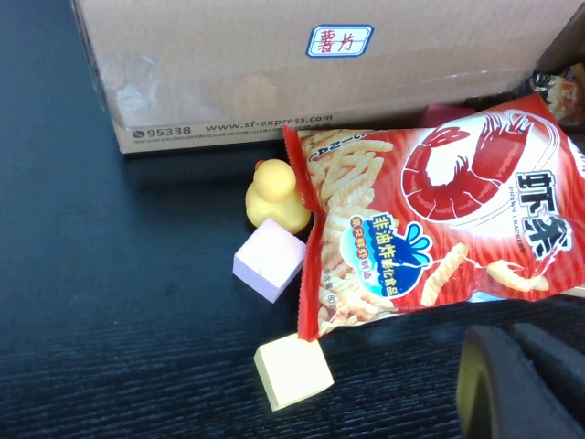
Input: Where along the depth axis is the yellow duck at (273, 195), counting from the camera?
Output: 38.7 cm.
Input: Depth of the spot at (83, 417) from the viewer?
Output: 33.9 cm.
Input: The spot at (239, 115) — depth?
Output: 39.4 cm.
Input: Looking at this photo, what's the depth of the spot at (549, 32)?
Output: 37.3 cm.
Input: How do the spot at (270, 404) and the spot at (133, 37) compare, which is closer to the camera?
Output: The spot at (133, 37).
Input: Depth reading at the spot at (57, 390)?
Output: 34.4 cm.
